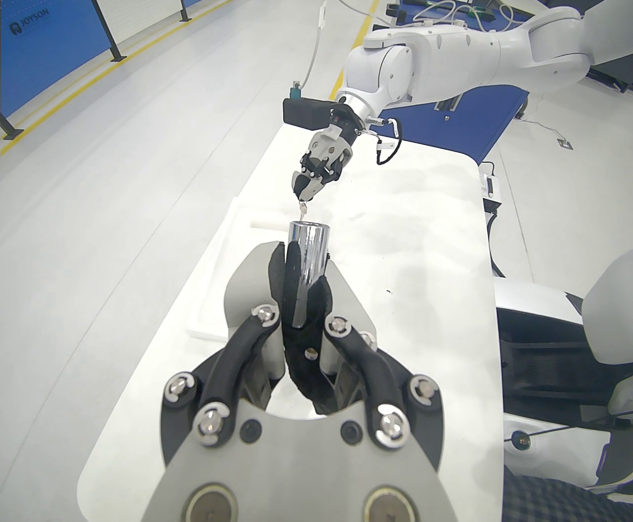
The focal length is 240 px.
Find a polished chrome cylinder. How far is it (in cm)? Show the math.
Pixel: (308, 238)
Opposite edges: (300, 326), (310, 222)
Span in pixels = sqrt((310 - 300)**2 + (326 - 222)**2) = 104 px
True span ~ 5.3 cm
Distance from the camera = focal length * true span / span in pixels = 240 * 5.3 / 104 = 12.2 cm
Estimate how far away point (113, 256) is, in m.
1.205
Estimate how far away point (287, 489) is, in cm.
4.9
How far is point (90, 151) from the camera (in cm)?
163.1
